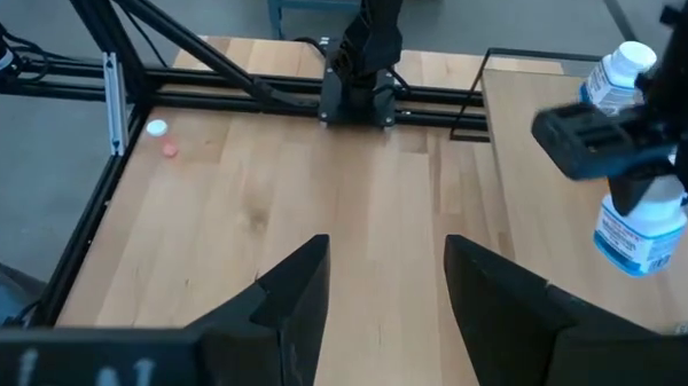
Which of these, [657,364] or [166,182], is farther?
[166,182]

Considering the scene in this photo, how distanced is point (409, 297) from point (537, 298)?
0.436m

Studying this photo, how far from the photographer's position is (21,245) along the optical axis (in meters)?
1.340

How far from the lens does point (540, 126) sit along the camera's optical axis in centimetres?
22.2

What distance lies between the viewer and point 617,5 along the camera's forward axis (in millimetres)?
2113

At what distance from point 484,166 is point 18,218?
1.666m

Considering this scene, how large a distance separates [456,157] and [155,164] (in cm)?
48.2

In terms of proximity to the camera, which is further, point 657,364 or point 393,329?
point 393,329

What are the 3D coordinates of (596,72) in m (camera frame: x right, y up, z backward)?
(0.303, 0.144, -0.431)

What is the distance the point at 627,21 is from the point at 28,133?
3.101 m

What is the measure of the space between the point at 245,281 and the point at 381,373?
20.6 cm

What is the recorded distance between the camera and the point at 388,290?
1.600 ft

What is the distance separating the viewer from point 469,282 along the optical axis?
8.5 centimetres

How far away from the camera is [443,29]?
1982 mm

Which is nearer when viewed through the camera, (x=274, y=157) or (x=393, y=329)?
(x=393, y=329)

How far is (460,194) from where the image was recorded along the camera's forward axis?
56.5 cm

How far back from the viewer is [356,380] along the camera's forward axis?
432mm

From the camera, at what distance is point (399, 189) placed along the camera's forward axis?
1.865 ft

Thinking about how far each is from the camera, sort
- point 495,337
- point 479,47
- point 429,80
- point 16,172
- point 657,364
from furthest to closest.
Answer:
point 479,47 > point 16,172 > point 429,80 > point 495,337 > point 657,364

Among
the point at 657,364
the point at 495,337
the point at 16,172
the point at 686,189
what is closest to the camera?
the point at 657,364

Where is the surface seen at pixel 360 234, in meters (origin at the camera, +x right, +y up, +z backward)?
(0.024, -0.059, -0.528)

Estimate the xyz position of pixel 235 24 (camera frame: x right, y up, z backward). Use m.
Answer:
(-0.575, 0.896, -1.948)

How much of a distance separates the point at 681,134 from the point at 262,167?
495mm
